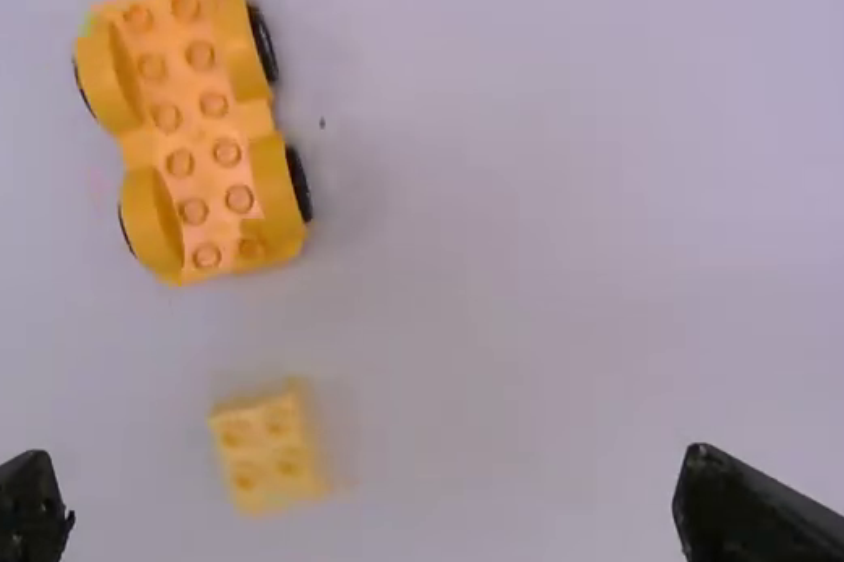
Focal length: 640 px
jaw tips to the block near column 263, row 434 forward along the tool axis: 0.10 m
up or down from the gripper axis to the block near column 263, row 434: Down
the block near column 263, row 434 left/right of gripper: Left
